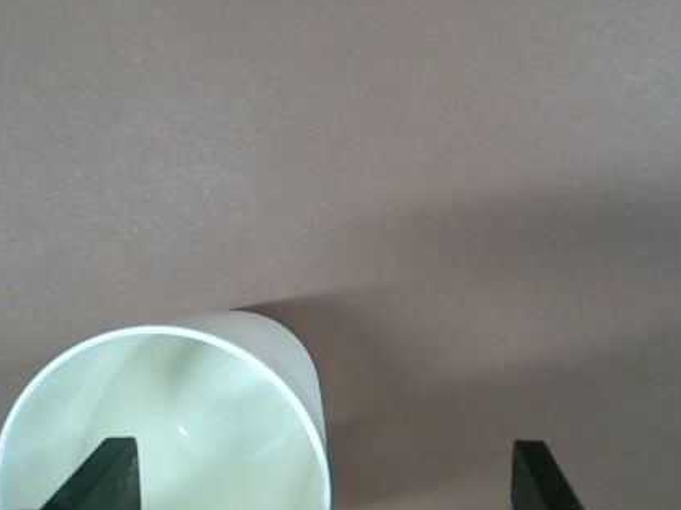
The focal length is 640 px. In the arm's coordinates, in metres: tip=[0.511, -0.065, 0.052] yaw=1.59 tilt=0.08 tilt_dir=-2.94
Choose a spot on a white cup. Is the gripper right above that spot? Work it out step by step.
White cup: pixel (216, 393)
Going straight down, the gripper lands at: (325, 475)
Error right in the picture ≈ -0.043 m
Error up in the picture ≈ 0.007 m
Picture right, in the arm's axes = (cos(yaw), sin(yaw)) = (cos(1.59), sin(1.59)) = (-0.019, 1.000)
Picture up, in the arm's axes = (-sin(yaw), cos(yaw)) = (-1.000, -0.019)
Move = error right × picture right + error up × picture up = -0.043 × (-0.019, 1.000) + 0.007 × (-1.000, -0.019) = (-0.006, -0.043) m
New position = tip + move = (0.511, -0.065) + (-0.006, -0.043) = (0.505, -0.108) m
Length of the move = √((-0.006)² + (-0.043)²) = 0.043 m
Lined up (within 0.02 m)? 0.043 ≥ 0.02, so no
